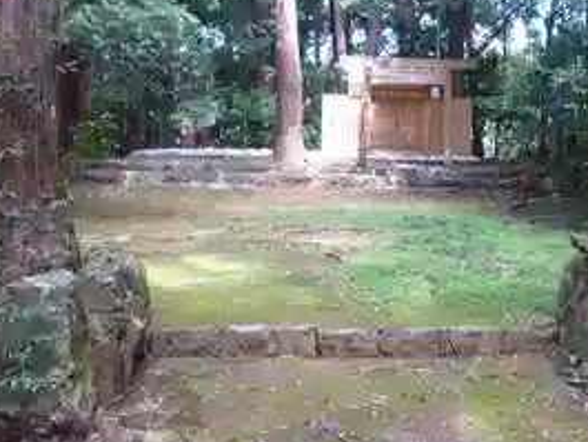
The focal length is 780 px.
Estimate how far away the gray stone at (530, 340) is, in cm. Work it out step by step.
Edge pixels: (499, 341), (554, 340)
Physical span ≈ 30.2 cm
Span in the image = √((554 − 499)² + (341 − 340)²) = 55 px
Depth = focal length × physical span ÷ span in the image = 780 × 30.2 ÷ 55 = 428.3 cm
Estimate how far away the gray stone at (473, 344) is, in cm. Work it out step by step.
Edge pixels: (447, 340), (499, 340)
Physical span ≈ 28.9 cm
Span in the image = 499 − 447 = 52 px
Depth = focal length × physical span ÷ span in the image = 780 × 28.9 ÷ 52 = 433.5 cm
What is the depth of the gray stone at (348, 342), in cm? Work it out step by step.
Edge pixels: (316, 343), (377, 342)
Physical span ≈ 33.4 cm
Span in the image = √((377 − 316)² + (343 − 342)²) = 61 px
Depth = focal length × physical span ÷ span in the image = 780 × 33.4 ÷ 61 = 427.1 cm
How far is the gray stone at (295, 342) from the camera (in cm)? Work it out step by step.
Edge pixels: (275, 340), (316, 340)
Physical span ≈ 22.6 cm
Span in the image = 316 − 275 = 41 px
Depth = focal length × physical span ÷ span in the image = 780 × 22.6 ÷ 41 = 430.0 cm
